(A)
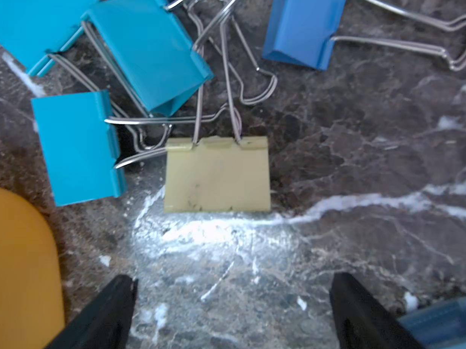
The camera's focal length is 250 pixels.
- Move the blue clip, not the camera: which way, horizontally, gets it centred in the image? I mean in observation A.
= right
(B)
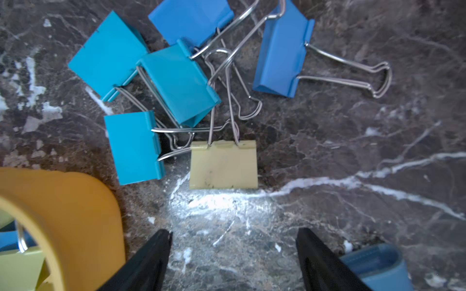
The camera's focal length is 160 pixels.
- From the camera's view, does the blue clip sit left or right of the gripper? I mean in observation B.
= left
